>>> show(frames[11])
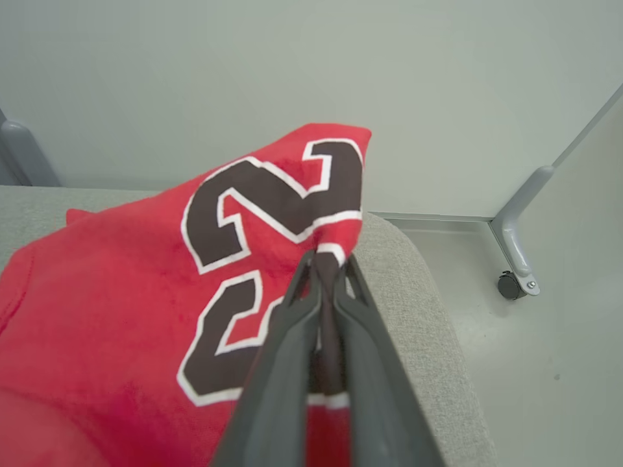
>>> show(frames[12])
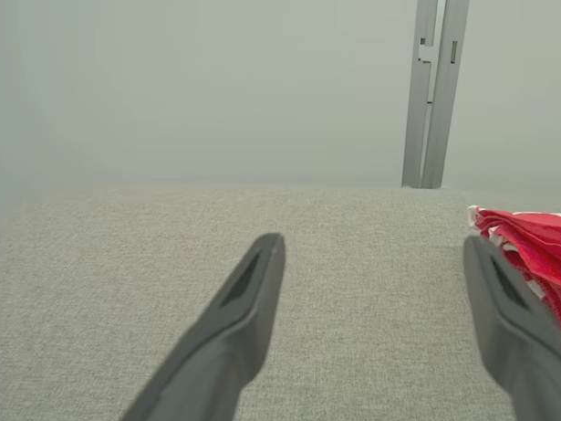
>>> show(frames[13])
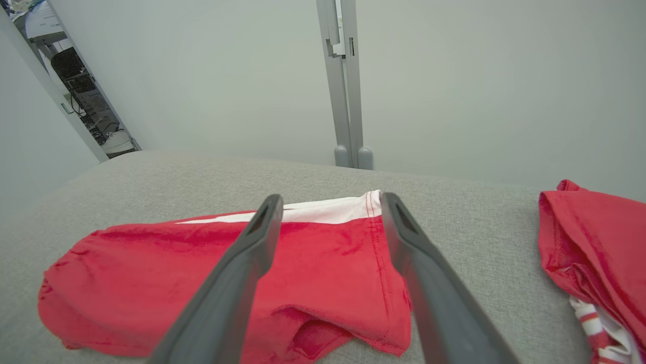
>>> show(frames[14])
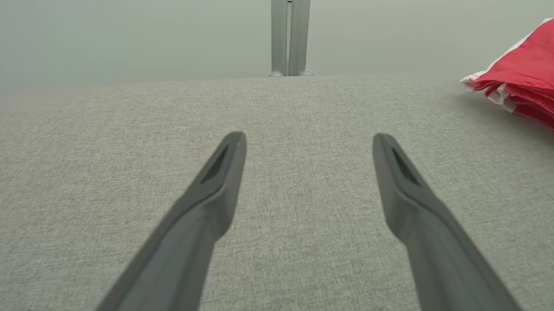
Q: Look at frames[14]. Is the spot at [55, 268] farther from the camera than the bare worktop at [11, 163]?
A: No.
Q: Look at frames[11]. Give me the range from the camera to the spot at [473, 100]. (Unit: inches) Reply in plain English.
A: Its depth is about 20.8 inches.
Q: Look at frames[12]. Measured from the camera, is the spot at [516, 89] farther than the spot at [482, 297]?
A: Yes.
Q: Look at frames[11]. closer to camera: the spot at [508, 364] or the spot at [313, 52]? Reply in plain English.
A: Closer: the spot at [313, 52]
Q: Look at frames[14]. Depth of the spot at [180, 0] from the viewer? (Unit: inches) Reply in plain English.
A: Roughly 22.9 inches from the viewpoint.
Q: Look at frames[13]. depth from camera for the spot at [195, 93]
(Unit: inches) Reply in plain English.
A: 31.7 inches.
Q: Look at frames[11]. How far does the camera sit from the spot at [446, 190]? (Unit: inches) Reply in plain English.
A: Looks like 27.4 inches.
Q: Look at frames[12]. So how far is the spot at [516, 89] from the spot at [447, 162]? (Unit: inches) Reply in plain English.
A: Estimated: 6.7 inches.
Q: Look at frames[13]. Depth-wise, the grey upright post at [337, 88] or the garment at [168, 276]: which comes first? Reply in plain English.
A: The garment, it seems.
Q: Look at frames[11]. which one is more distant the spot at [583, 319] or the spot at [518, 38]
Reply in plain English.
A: It's the spot at [583, 319].
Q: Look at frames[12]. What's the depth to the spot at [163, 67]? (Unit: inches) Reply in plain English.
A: Somewhere near 31.3 inches.
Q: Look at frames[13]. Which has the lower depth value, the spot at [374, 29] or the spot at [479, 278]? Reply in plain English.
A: The spot at [479, 278], it seems.
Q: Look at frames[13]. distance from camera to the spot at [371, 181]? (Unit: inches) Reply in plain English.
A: It's roughly 13.8 inches from the lens.
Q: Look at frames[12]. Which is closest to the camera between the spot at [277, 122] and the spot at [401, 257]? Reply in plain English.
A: Closer: the spot at [401, 257]
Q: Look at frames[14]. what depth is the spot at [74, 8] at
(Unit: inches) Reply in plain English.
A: It's roughly 22.3 inches from the lens.
